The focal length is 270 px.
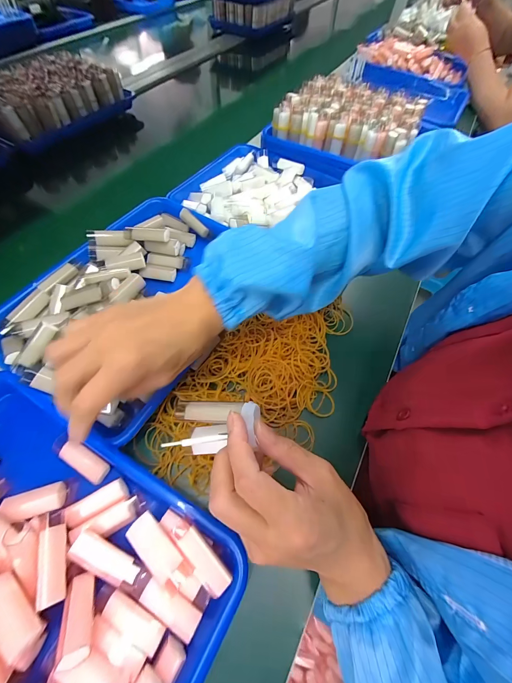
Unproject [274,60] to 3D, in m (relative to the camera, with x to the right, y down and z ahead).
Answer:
(0.073, -1.135, 1.065)

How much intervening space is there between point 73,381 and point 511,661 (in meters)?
0.274

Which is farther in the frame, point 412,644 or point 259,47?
point 259,47

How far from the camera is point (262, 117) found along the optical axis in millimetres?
1367

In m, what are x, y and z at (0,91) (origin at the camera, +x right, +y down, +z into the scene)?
(-0.509, -0.497, 0.512)

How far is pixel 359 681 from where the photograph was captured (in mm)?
179

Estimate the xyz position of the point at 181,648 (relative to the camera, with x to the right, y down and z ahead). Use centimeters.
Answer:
(-5.7, 23.2, 20.7)

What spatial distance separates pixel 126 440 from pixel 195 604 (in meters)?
0.147

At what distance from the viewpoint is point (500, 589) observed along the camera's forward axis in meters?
0.130

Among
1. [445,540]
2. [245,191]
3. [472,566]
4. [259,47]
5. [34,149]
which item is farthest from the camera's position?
[259,47]

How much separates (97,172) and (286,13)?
3.455 ft

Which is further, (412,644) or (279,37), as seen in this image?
(279,37)

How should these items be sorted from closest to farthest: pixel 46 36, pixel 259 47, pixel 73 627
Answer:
pixel 73 627
pixel 46 36
pixel 259 47

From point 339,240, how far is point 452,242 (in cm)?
8.5

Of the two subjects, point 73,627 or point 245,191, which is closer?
point 73,627

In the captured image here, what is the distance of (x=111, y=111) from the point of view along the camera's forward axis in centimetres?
61.8

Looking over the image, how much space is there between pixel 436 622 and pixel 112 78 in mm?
997

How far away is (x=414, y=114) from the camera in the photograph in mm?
490

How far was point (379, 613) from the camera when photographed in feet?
0.602

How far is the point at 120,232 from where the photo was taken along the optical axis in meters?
0.383

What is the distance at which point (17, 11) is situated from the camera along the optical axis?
77.6 centimetres

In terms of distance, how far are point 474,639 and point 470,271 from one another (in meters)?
0.241

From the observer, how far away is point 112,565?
0.221 meters
